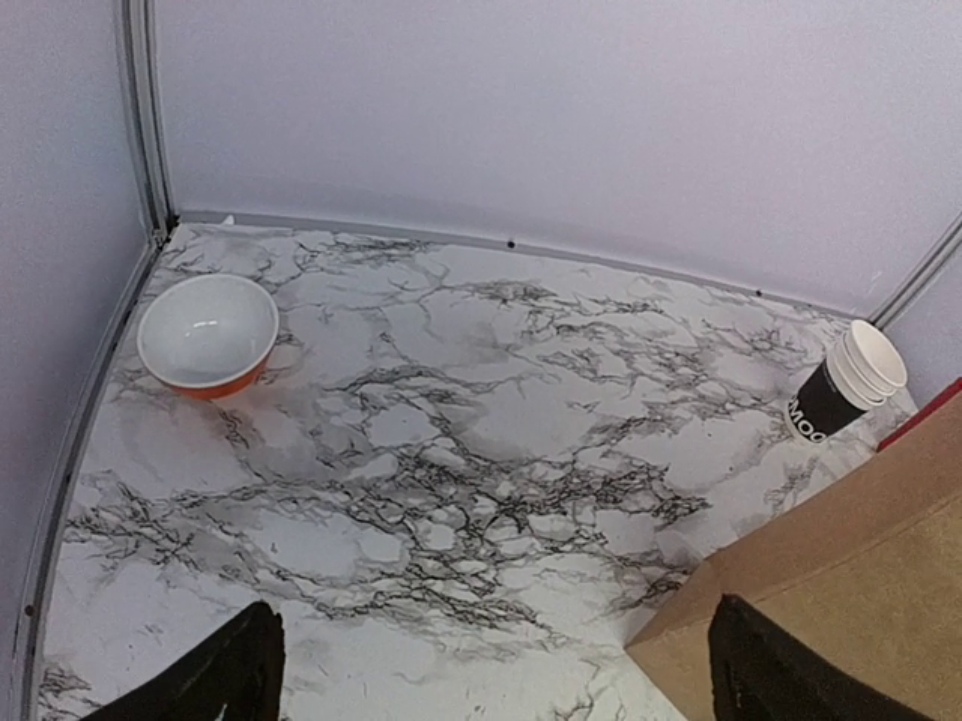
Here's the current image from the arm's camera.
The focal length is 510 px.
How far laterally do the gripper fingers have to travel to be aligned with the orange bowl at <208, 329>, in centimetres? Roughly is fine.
left: 24 centimetres
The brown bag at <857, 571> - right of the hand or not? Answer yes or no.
yes
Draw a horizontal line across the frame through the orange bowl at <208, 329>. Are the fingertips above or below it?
below
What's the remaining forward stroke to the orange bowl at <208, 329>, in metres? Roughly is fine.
about 0.30 metres
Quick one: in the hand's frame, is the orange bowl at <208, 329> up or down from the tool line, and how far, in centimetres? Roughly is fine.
down: 4 centimetres
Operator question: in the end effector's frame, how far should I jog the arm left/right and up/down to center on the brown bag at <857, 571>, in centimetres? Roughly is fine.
right: 16 centimetres, down: 6 centimetres
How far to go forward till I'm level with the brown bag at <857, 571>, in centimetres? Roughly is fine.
about 5 centimetres
